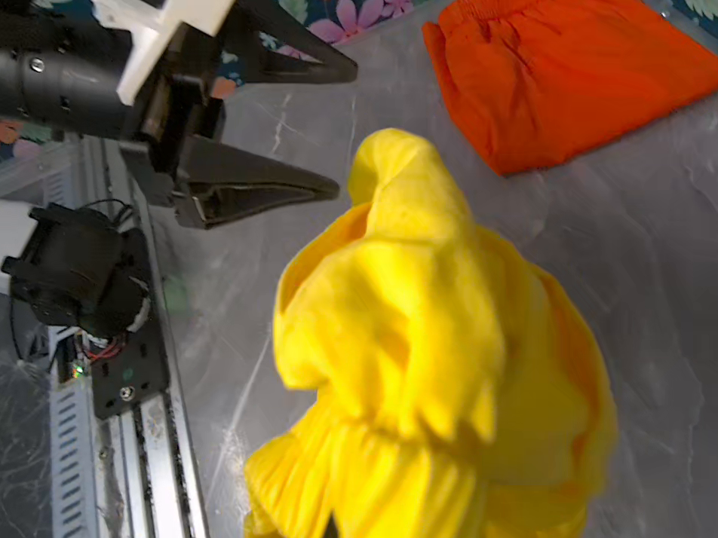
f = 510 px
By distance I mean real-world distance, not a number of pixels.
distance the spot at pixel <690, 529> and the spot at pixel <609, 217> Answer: Approximately 26.2 cm.
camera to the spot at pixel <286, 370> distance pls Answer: Approximately 9.7 cm.
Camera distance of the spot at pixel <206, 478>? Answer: Approximately 49.4 cm.
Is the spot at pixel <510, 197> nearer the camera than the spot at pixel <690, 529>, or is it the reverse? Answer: The spot at pixel <690, 529>.
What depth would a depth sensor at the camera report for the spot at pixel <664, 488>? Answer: Approximately 40.8 cm.
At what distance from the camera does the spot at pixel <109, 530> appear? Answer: Approximately 48.8 cm.
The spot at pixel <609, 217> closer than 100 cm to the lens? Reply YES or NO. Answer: YES.
